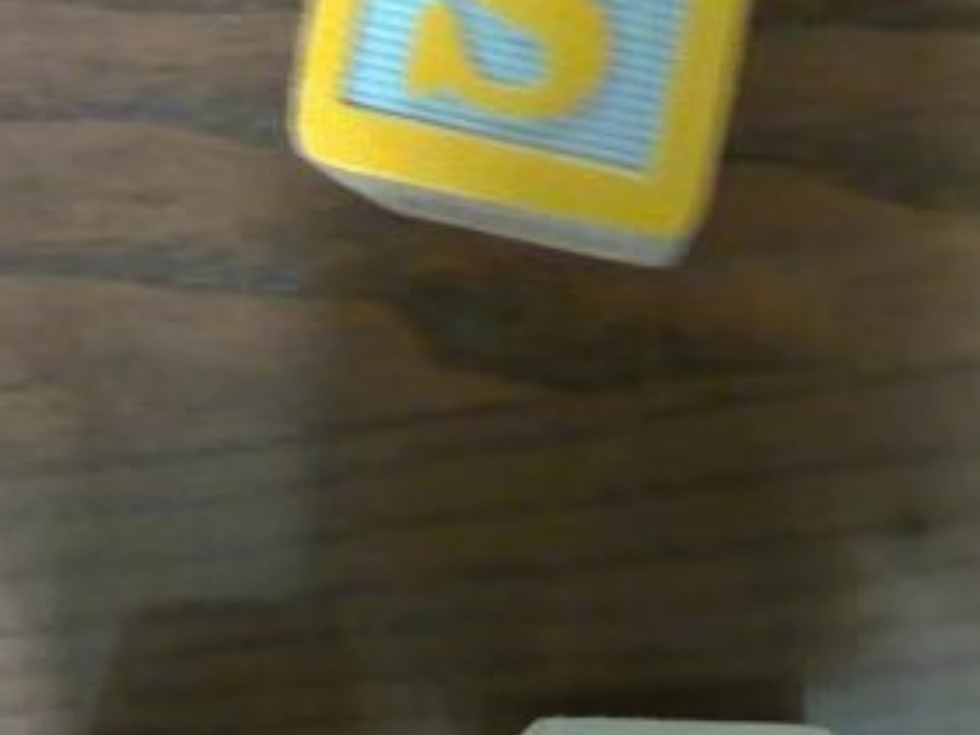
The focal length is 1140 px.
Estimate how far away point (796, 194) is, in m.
0.111
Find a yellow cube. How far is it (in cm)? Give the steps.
Location: (530, 1)
Edges: (309, 3), (734, 74)
Size in the image = √((734 - 309)² + (74 - 3)²) = 431 px
Physical size ≈ 3.1 cm
Distance from the camera = focal length · physical size / size in the image = 1140 · 3.1 / 431 = 8.2 cm
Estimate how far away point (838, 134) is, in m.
0.110
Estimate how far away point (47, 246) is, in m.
0.111
